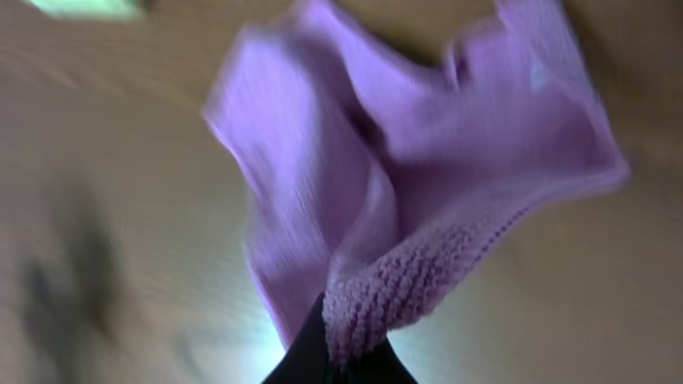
[request] Depth-wise, the spot at pixel (115, 98) or the spot at pixel (471, 337): which comes first? Answer in JSON.
[reply] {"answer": "spot at pixel (471, 337)"}
[request] Need the farther of the spot at pixel (83, 25) and the spot at pixel (366, 165) from the camera. Answer in JSON.
[reply] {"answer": "spot at pixel (83, 25)"}
[request] Would you say the spot at pixel (536, 108) lies more than 0.4 m from where the camera is? Answer in JSON.
[reply] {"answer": false}
[request] How much distance separates the camera from the spot at pixel (536, 342)? [metres] Answer in JSON.
[reply] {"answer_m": 0.220}
